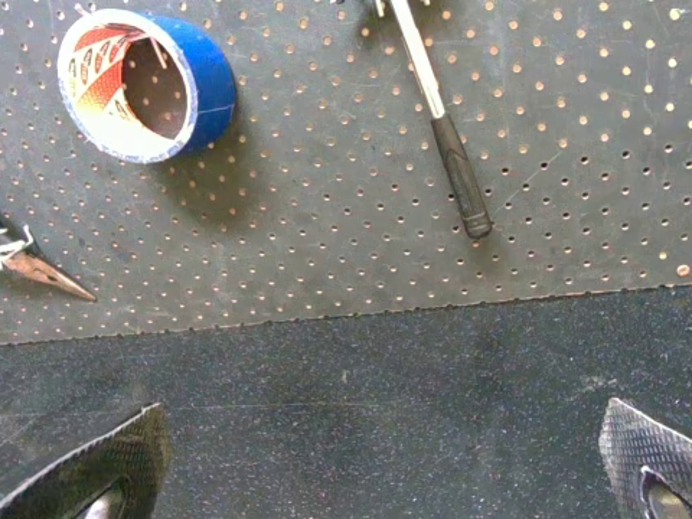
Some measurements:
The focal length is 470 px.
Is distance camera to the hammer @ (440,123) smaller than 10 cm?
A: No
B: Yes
A
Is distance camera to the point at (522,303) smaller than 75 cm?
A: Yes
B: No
A
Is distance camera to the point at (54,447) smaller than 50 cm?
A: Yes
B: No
A
